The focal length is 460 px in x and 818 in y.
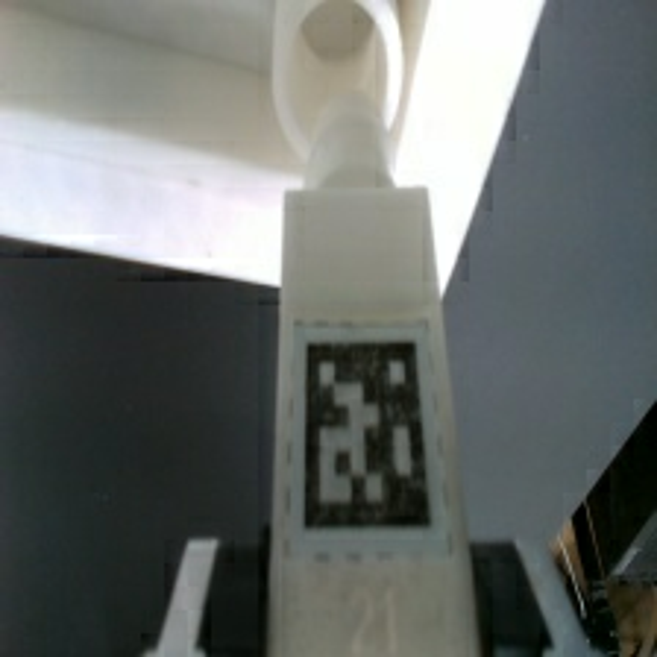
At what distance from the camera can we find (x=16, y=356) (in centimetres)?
20.4

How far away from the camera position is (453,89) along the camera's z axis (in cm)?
12.0

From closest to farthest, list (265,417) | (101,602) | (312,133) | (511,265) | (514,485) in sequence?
(312,133) < (511,265) < (265,417) < (514,485) < (101,602)

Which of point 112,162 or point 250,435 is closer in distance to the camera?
point 112,162

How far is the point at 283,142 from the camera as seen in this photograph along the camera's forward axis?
0.443 feet

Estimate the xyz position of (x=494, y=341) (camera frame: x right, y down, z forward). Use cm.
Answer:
(7.4, 0.5, 21.4)

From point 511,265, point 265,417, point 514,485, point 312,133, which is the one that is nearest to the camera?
point 312,133

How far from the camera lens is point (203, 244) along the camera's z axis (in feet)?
0.454

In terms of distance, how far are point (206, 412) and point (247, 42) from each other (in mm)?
120

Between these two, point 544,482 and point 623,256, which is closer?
point 623,256

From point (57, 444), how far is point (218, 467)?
80mm

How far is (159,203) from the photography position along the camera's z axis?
0.431 feet

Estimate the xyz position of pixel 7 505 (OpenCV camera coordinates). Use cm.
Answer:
(-18.2, 5.7, 25.9)

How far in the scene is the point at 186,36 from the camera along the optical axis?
13.9 centimetres

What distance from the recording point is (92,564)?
0.296 metres

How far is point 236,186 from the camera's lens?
0.130 meters

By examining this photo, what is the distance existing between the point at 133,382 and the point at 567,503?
0.253 meters

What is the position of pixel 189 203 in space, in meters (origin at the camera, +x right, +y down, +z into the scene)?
(-0.041, -0.019, 0.132)

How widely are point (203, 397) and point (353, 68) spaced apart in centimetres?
12.6

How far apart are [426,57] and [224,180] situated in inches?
2.26

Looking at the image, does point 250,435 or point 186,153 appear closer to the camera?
point 186,153

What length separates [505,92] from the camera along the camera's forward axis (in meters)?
0.121

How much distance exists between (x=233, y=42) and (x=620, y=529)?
1137 mm
